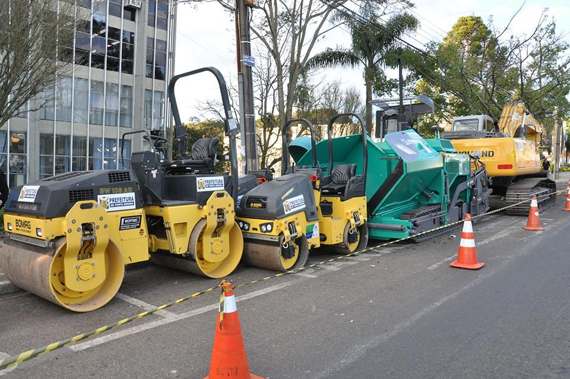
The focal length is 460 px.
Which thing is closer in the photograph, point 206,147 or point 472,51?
point 206,147

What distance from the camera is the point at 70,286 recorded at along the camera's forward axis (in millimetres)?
4520

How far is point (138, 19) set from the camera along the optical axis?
71.8ft

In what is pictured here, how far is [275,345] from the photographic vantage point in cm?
385

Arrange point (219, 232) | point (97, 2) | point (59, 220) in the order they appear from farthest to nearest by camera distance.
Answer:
point (97, 2) > point (219, 232) > point (59, 220)

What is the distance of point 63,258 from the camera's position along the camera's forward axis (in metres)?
4.65

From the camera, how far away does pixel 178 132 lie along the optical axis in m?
6.38

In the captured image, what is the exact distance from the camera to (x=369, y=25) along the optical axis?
1928cm

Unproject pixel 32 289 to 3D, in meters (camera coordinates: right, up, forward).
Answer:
(-2.63, -1.04, 4.75)

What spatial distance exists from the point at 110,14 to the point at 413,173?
17.9 meters

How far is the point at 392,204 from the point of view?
8.39 m

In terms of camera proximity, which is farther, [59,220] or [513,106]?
[513,106]

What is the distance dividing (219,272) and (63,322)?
6.65 feet

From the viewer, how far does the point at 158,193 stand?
5.65 meters

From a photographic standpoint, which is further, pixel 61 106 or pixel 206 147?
pixel 61 106

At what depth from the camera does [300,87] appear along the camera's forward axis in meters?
22.3

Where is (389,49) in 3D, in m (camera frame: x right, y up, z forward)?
(5.27, 7.03, 22.92)

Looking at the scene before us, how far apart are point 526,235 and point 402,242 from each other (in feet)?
8.95

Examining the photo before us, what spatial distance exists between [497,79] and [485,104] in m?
1.61

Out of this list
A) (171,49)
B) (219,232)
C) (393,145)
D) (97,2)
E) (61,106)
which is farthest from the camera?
(171,49)

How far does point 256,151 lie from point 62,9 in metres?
4.98

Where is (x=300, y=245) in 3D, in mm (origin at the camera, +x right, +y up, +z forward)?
(224, -799, 6496)

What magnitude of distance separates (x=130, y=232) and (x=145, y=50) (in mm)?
19210
